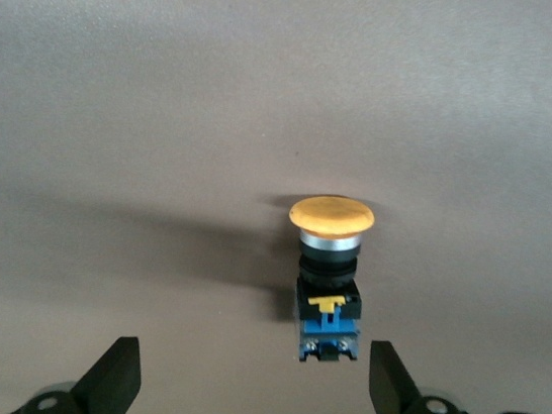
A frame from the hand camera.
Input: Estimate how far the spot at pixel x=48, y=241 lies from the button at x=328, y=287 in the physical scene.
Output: 147mm.
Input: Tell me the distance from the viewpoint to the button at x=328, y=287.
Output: 182mm.
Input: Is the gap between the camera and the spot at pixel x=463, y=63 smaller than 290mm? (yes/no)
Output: Yes.
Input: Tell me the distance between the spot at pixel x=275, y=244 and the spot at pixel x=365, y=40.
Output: 107mm.
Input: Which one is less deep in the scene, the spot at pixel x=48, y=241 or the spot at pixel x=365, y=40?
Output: The spot at pixel x=365, y=40.
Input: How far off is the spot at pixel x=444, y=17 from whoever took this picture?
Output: 171mm.
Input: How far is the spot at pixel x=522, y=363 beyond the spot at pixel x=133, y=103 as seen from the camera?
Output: 53mm.
